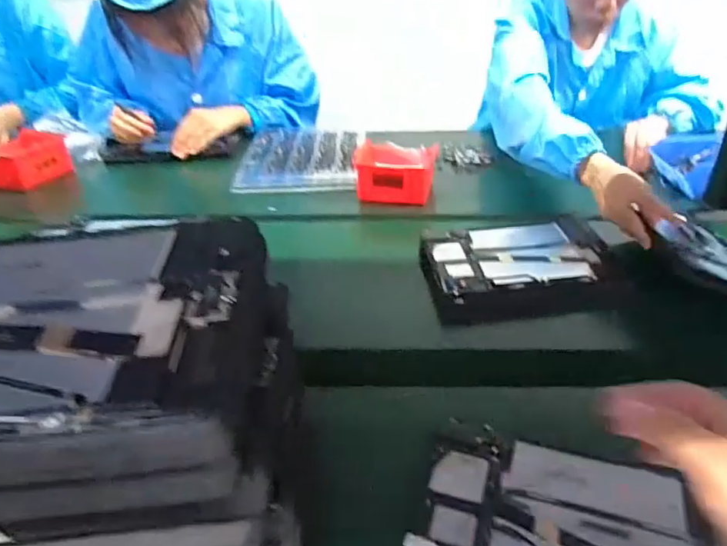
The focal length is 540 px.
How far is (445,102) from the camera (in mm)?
1997

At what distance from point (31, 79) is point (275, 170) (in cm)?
69.8

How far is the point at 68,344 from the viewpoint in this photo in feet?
0.86

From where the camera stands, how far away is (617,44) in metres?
1.02

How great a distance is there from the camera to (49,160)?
0.97 meters

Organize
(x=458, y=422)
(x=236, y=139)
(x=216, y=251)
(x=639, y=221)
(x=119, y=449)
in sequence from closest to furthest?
1. (x=119, y=449)
2. (x=216, y=251)
3. (x=458, y=422)
4. (x=639, y=221)
5. (x=236, y=139)

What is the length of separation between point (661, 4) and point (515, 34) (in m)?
0.32

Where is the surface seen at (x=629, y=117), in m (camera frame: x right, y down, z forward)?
(0.561, -0.329, 1.100)

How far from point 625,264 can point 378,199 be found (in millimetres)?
382

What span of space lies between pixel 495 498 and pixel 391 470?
0.09m

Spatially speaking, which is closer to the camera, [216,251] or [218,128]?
[216,251]

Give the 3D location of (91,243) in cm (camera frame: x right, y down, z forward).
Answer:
(-16.4, -1.8, 33.8)

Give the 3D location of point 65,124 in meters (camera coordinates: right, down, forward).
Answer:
(-0.581, -0.291, 1.089)

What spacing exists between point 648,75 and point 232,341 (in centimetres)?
109.2

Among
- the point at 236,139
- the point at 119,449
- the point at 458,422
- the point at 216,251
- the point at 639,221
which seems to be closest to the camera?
the point at 119,449

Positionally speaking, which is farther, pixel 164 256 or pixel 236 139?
pixel 236 139

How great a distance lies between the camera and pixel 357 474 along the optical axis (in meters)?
0.44

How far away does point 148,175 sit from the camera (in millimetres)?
1104

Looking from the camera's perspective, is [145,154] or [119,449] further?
[145,154]

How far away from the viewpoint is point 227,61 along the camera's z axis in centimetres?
113.9

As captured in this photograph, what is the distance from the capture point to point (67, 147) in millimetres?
1035

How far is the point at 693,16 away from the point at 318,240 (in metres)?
0.81

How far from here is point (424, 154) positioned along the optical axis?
0.92 meters
